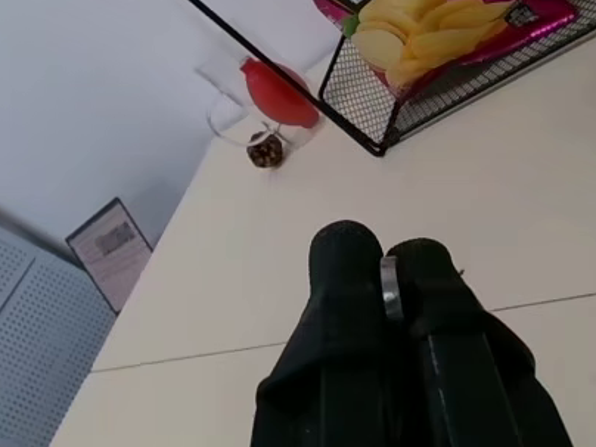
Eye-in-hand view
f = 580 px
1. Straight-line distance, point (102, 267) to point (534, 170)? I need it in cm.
111.5
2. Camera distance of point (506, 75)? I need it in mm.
360
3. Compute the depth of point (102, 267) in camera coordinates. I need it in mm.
1265
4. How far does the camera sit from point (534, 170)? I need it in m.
0.300
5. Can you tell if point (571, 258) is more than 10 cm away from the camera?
Yep
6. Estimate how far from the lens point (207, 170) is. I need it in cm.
87.5
